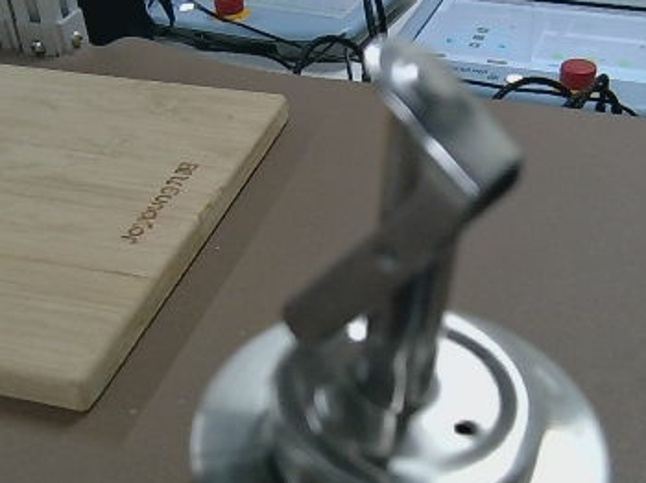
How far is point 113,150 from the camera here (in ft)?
1.50

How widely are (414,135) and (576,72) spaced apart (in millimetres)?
543

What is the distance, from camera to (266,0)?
2.825 feet

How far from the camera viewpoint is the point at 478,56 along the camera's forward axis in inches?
29.43

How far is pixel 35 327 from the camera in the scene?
34.9cm

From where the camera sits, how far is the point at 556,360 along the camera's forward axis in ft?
1.12

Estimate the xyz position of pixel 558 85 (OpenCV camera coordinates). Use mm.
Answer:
(165, -109, 596)

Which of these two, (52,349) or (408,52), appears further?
(52,349)

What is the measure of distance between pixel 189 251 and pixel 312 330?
0.21 meters

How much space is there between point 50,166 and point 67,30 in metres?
0.17

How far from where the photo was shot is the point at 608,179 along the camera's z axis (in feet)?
1.46

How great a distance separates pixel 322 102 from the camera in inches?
20.71

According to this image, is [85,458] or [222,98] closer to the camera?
[85,458]

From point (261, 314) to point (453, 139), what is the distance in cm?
22.9

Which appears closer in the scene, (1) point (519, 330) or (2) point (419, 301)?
(2) point (419, 301)

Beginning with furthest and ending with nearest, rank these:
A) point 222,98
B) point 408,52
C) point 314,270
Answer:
point 222,98 > point 314,270 > point 408,52

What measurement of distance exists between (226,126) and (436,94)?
32.5cm

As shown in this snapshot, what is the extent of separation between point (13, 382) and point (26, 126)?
19.6 cm

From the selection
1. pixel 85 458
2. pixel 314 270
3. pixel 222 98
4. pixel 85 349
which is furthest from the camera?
pixel 222 98

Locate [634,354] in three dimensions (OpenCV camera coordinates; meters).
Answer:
(0.127, 0.046, 0.341)

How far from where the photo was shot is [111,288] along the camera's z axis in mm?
365

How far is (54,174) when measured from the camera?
44.2cm

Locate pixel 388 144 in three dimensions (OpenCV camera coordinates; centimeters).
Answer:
(1.2, -1.8, 16.2)
